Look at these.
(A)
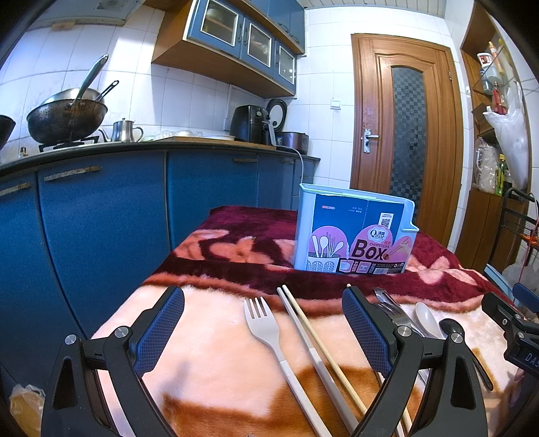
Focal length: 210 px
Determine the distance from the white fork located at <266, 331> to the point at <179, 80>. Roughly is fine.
Approximately 132cm.
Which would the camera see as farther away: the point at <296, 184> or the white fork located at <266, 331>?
The farther one is the point at <296, 184>.
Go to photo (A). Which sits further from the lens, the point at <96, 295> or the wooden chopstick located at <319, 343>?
The point at <96, 295> is the more distant one.
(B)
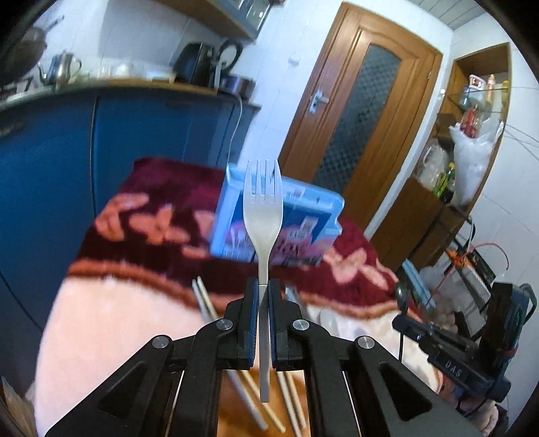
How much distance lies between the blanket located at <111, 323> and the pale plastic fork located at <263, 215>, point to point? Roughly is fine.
The distance is about 18cm.
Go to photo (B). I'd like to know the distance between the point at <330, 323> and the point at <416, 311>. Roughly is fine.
25cm or so.
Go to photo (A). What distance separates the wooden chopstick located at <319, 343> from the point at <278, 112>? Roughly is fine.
It comes to 166cm.
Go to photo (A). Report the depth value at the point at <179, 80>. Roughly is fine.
91cm, roughly.
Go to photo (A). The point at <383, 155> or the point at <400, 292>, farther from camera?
The point at <383, 155>.
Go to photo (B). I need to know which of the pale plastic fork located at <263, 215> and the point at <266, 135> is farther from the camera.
The point at <266, 135> lies farther out.
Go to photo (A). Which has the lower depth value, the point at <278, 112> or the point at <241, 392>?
The point at <241, 392> is nearer.
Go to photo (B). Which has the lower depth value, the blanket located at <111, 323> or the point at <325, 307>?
Going with the blanket located at <111, 323>.
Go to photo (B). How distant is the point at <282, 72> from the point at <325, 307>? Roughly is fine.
Around 155cm, point to point.
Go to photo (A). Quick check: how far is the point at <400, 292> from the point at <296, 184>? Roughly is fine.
Straight line: 115cm.
